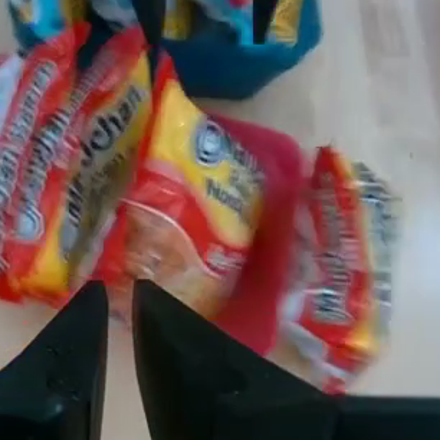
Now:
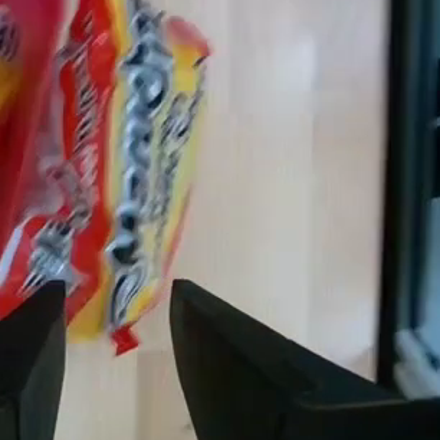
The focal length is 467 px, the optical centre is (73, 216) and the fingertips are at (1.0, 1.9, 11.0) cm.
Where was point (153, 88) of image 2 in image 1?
[384, 210]
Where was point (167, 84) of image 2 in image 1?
[390, 208]
